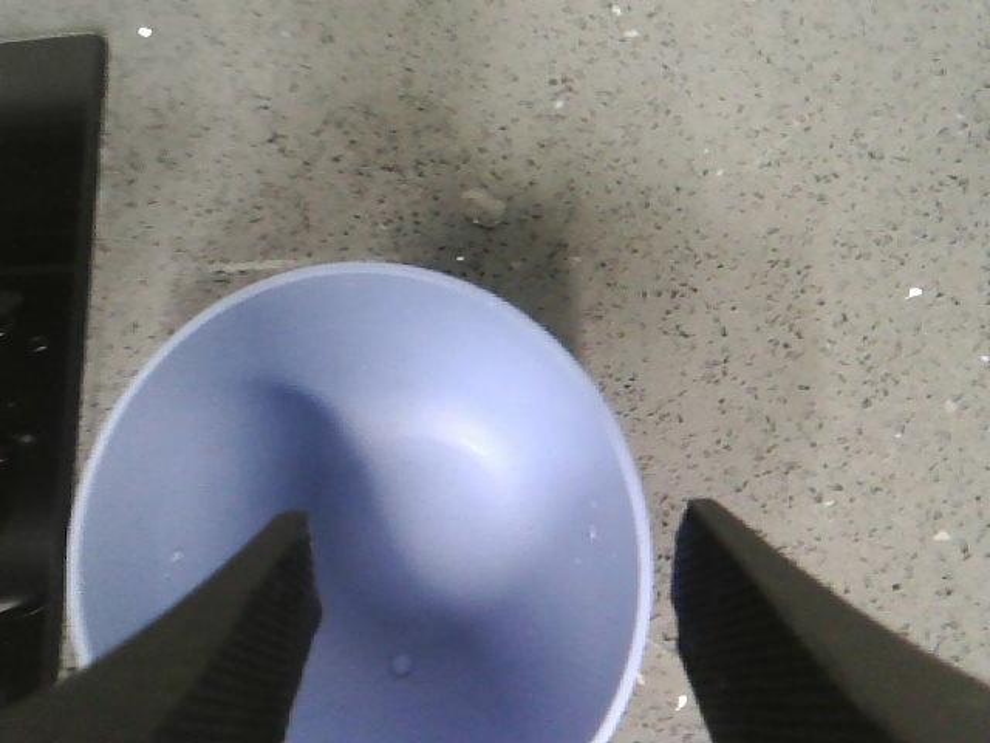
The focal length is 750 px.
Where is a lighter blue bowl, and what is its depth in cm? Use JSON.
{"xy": [382, 398], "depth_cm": 25.3}
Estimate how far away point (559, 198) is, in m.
0.27
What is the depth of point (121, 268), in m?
0.29
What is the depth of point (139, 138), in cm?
30.3
